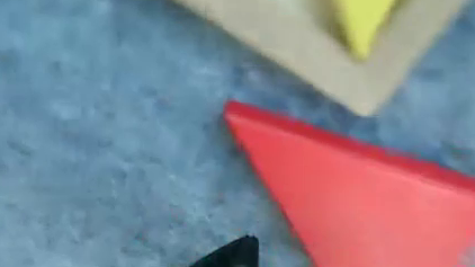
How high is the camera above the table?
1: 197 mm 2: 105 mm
2
